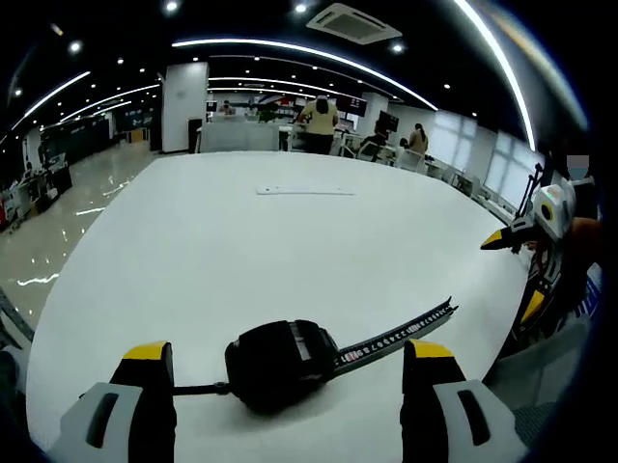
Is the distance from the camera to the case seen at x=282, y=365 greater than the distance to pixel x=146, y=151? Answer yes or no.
no

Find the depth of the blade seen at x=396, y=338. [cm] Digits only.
20.9

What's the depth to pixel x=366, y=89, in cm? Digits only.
532.7

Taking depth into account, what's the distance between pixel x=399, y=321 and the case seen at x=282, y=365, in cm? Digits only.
19.4

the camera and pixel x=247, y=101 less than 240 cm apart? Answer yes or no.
no

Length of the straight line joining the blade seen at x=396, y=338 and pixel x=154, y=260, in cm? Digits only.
36.3

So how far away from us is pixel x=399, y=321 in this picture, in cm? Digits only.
23.9

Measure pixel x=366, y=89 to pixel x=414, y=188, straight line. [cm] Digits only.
701.7

